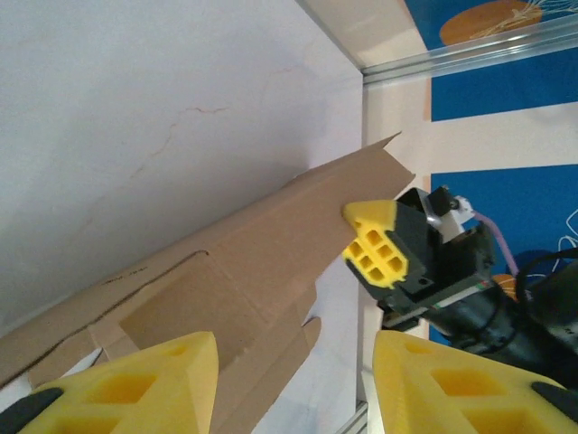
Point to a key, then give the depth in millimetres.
Can't see any key
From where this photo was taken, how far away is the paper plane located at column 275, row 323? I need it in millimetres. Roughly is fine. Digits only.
Paper plane not visible
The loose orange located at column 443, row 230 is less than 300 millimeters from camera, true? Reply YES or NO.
Not in this picture
